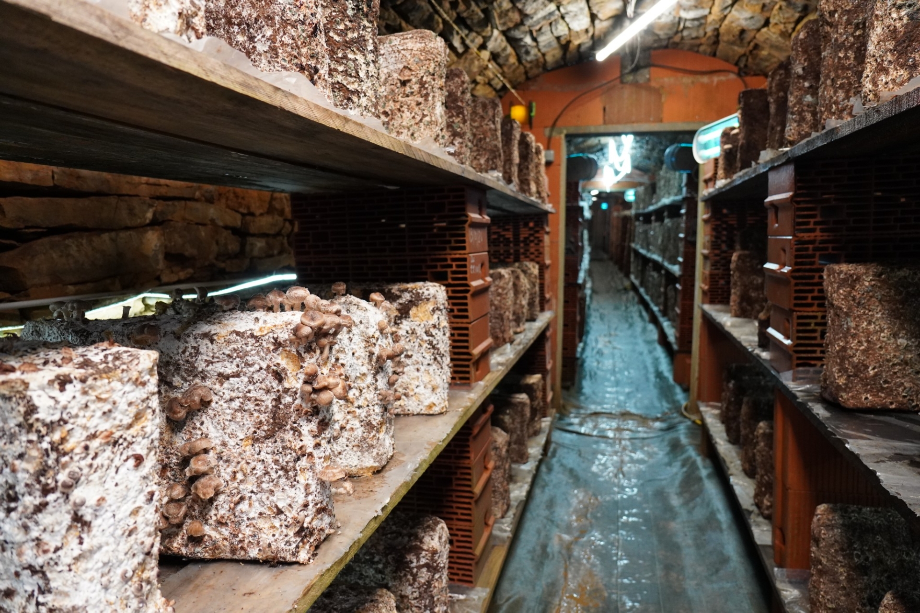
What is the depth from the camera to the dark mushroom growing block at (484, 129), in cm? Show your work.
Opposite edges: (486, 98), (486, 172)
Actual span parallel to the image plane ~ 38.0 cm
Span in pixels = 172 - 98 = 74 px
Focal length ~ 600 px
Depth = focal length * actual span / span in pixels = 600 * 38.0 / 74 = 308.1 cm
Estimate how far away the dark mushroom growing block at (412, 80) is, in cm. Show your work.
Opposite edges: (413, 29), (413, 143)
Actual span parallel to the image plane ~ 38.3 cm
Span in pixels = 143 - 29 = 114 px
Depth = focal length * actual span / span in pixels = 600 * 38.3 / 114 = 201.6 cm
